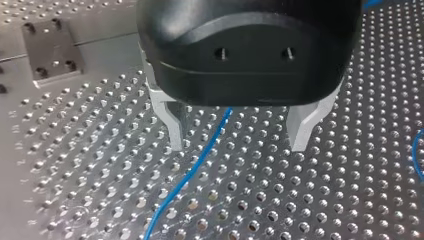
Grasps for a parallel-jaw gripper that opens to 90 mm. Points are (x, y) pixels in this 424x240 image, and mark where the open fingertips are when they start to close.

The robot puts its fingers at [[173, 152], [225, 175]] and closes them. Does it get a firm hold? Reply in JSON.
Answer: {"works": true}

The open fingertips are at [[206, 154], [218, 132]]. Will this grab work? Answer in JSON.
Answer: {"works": false, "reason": "too_narrow"}

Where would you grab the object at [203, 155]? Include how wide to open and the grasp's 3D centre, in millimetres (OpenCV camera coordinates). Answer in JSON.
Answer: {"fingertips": [[196, 145], [219, 158]], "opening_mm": 27, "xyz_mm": [-8, 22, 298]}

